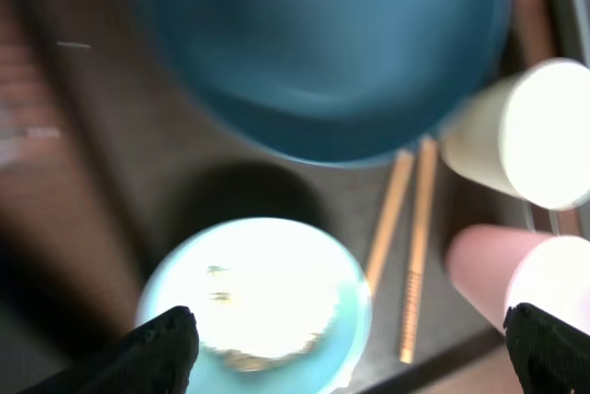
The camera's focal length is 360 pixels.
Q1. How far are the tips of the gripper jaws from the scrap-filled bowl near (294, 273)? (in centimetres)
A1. approximately 14.2cm

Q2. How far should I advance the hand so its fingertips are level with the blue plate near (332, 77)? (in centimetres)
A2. approximately 17.5cm

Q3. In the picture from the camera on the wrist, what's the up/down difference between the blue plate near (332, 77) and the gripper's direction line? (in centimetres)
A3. up: 4.1cm

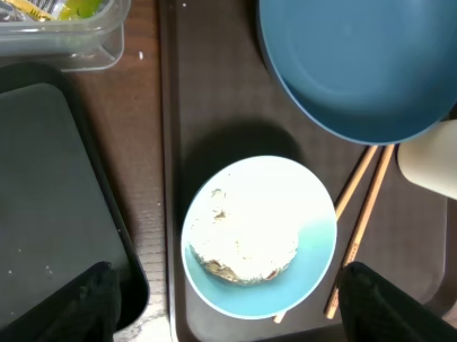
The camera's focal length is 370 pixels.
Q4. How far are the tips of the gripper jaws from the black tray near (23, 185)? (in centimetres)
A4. approximately 21.7cm

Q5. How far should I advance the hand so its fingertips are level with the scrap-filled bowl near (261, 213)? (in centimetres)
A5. approximately 17.5cm

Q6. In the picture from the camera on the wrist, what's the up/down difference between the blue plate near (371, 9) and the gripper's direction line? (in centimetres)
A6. up: 4.3cm

